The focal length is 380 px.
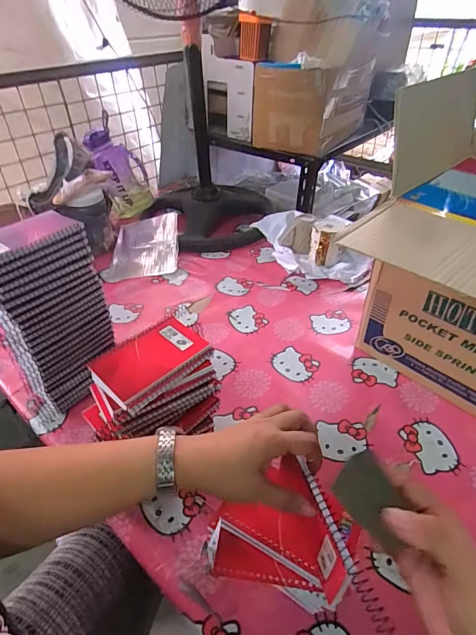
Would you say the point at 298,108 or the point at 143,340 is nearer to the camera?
the point at 143,340

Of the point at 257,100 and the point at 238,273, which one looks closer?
the point at 238,273

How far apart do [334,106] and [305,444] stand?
1.03 m

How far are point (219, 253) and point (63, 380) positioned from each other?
1.769 ft

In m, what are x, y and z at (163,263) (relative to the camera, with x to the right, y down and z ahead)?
(-0.223, -0.162, 1.152)

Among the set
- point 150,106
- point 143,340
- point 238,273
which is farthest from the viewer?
point 150,106

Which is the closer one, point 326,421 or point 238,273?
point 326,421

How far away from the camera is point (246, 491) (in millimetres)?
339

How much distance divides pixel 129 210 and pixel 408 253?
970mm

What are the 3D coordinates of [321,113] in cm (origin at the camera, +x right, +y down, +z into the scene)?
(22.4, -54.6, 102.6)

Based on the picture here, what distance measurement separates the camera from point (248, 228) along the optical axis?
109.0 centimetres

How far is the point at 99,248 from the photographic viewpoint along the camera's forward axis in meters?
1.02

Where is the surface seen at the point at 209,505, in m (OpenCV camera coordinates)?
(-0.038, 0.248, 0.506)

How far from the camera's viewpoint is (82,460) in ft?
1.12

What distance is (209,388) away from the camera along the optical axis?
1.591 feet

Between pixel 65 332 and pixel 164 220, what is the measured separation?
0.62 meters

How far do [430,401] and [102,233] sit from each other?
33.13 inches

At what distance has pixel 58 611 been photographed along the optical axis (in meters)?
0.44

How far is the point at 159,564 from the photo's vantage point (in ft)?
1.50

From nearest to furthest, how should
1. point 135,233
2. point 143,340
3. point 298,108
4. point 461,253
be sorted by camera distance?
point 461,253 < point 143,340 < point 298,108 < point 135,233

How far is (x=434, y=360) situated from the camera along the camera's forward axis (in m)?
0.61

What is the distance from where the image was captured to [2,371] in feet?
2.31

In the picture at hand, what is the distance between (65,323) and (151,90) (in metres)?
1.02
